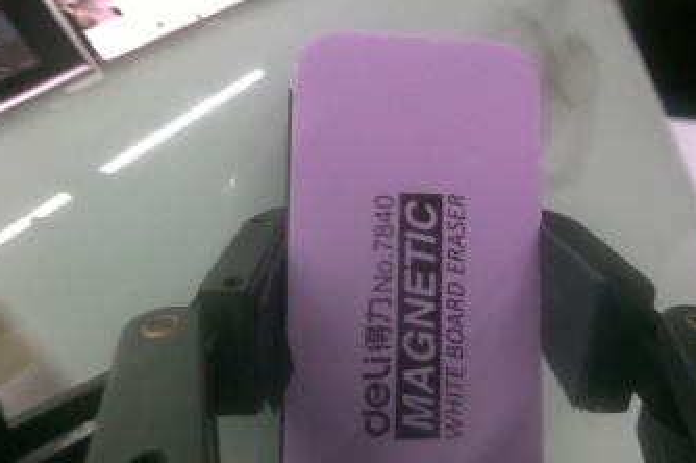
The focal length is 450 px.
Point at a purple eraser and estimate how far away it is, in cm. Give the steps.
Pixel: (415, 144)
Edges: (288, 248), (536, 248)
Apparent span = 536 - 288 = 248 px
Real span: about 4.6 cm
Depth = focal length * real span / apparent span = 450 * 4.6 / 248 = 8.3 cm
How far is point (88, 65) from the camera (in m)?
1.461
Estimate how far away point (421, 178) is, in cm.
8.2
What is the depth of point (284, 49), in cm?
11.0
